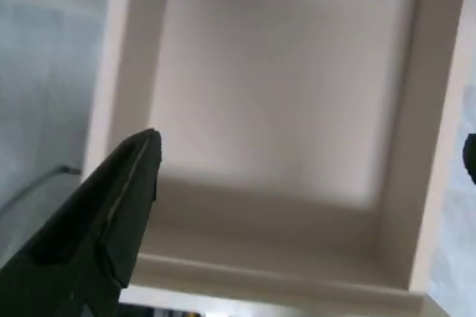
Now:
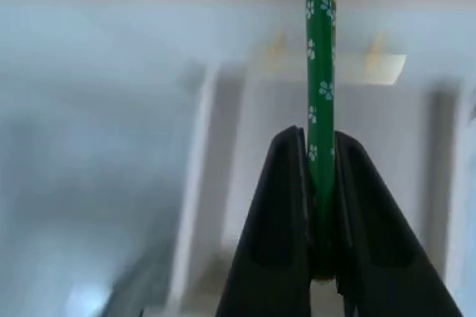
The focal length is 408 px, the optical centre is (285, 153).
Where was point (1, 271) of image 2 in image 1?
out of view
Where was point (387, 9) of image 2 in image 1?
out of view
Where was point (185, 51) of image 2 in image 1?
out of view
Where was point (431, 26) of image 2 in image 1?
out of view
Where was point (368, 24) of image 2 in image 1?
out of view
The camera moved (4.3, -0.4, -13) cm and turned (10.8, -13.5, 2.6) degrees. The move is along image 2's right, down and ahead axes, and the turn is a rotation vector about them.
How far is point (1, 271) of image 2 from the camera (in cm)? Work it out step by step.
In image 1: out of view, so can't triangulate
Depth ≈ 118.0 cm
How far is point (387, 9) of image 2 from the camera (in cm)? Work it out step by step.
In image 1: out of view, so can't triangulate
Depth ≈ 35.8 cm
